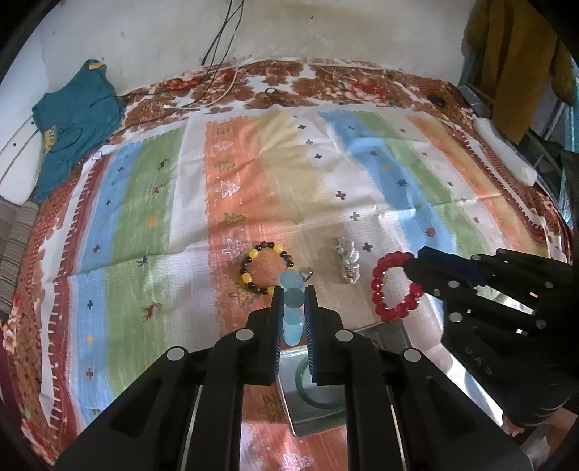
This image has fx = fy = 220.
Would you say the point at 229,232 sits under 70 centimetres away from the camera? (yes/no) Yes
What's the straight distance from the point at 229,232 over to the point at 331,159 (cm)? I get 25.9 centimetres.
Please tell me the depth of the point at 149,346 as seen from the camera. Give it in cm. It's about 21.9 centimetres away.
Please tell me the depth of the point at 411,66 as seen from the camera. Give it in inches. Approximately 28.8 inches.
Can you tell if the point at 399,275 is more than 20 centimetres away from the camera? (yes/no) Yes
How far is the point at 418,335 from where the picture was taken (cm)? 24.5 centimetres, roughly.
